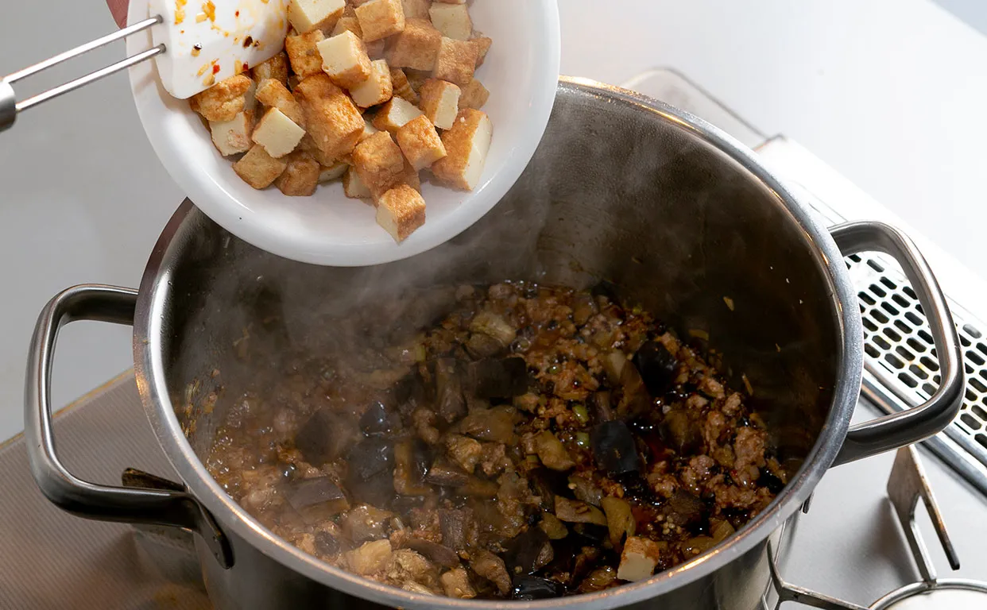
the eggplant piece at (326, 436), width
[inches] Answer in JSON.
Answer:
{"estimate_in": 0.8}
Could you tell me how far apart the pot handle at (45, 442) and the eggplant piece at (326, 436) really are? [inches] Answer in JSON.
Answer:
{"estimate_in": 5.2}
What would a ruler say the pot handle at (45, 442) is, lengthwise? [inches] Answer in JSON.
Answer:
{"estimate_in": 3.8}
Is the pot handle at (45, 442) nearer to the camera than the eggplant piece at (326, 436), or the other way round? Answer in JSON.
Answer:
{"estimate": "pot handle"}
